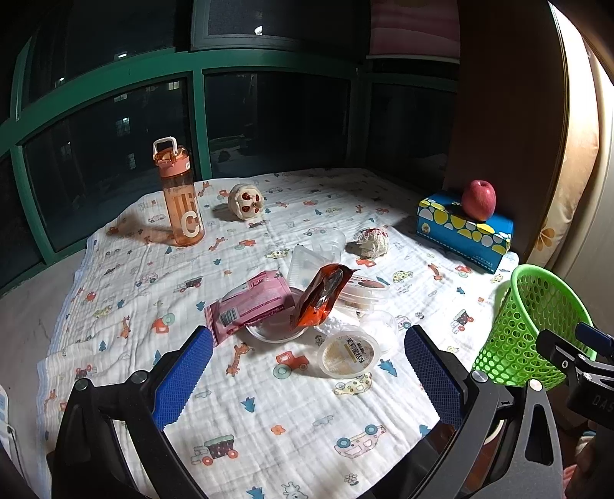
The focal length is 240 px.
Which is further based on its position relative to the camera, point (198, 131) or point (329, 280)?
point (198, 131)

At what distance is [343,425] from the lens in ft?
0.669

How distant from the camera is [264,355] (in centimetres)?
28.0

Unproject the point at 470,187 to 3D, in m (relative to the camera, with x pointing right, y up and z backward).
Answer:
(0.338, 0.153, -0.386)

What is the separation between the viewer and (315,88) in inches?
26.91

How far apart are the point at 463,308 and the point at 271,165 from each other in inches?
28.29

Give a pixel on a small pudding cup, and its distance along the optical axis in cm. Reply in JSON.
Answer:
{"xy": [347, 354], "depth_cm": 24.7}

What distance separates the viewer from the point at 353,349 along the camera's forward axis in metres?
0.246

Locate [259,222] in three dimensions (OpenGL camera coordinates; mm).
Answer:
(-112, 92, -554)

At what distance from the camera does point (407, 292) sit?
36.8cm

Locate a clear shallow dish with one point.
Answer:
(274, 331)

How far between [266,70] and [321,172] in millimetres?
426

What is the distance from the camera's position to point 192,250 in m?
0.466

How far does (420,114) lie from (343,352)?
0.811 meters

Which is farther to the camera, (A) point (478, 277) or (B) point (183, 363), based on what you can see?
(A) point (478, 277)

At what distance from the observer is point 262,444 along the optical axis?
0.613 ft

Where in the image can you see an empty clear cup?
[379, 326]

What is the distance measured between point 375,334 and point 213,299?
0.250 metres

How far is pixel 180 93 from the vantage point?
1.555 ft

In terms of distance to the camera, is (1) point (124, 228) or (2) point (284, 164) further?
(2) point (284, 164)
